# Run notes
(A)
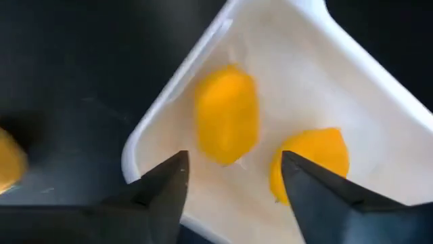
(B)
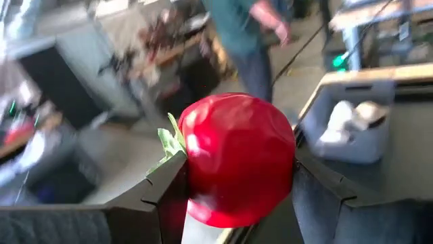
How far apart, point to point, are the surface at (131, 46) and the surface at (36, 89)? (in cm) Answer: 155.5
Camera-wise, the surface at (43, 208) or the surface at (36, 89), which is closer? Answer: surface at (43, 208)
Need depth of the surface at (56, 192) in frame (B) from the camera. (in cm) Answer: 218.1
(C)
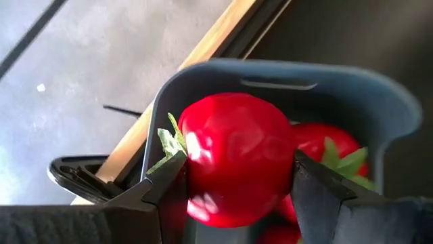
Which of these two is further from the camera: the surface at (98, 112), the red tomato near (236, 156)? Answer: surface at (98, 112)
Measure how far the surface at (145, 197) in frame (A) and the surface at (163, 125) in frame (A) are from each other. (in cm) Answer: 12.8
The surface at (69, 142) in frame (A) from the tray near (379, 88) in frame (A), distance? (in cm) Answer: 27.3
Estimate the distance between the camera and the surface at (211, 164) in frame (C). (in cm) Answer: 8.8
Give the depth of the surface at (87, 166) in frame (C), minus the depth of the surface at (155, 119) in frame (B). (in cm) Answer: -346.0
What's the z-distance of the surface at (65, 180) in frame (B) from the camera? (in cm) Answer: 224.9
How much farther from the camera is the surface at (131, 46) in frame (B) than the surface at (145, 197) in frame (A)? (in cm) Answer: 371.2
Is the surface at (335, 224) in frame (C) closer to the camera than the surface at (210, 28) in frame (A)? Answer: Yep
